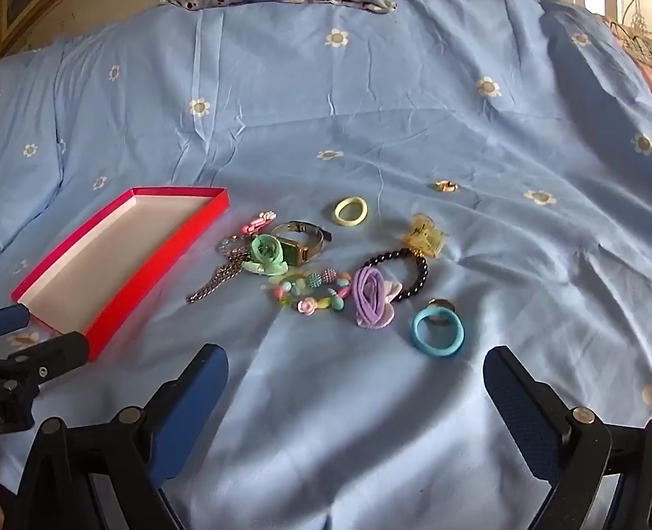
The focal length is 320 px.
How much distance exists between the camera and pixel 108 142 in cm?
65.7

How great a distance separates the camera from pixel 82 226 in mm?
388

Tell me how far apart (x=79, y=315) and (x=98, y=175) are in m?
0.572

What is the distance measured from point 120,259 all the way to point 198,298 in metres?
0.175

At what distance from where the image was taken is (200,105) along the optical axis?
1.962ft

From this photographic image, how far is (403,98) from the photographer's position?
1.770 ft

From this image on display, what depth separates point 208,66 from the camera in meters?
0.587

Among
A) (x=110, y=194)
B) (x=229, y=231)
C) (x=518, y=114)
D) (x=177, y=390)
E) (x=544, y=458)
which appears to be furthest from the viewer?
(x=110, y=194)

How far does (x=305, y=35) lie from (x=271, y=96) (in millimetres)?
159

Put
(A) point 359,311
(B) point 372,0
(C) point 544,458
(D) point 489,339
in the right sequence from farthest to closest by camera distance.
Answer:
1. (B) point 372,0
2. (A) point 359,311
3. (D) point 489,339
4. (C) point 544,458

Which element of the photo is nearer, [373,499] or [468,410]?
[373,499]

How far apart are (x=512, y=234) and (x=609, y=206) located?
10.07 inches

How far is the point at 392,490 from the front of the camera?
0.421ft

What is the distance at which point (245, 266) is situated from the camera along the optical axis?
0.985 feet

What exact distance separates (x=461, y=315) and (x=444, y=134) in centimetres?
40.0

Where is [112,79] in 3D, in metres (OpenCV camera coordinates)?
(-0.573, -0.473, 0.604)

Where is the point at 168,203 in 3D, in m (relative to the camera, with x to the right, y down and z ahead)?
(-0.249, -0.094, 0.460)

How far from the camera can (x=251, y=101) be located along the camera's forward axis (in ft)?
1.980

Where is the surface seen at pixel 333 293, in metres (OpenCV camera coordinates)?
(0.006, 0.022, 0.255)

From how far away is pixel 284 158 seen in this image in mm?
535

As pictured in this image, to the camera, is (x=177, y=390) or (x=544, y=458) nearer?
(x=544, y=458)

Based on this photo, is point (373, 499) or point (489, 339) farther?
point (489, 339)
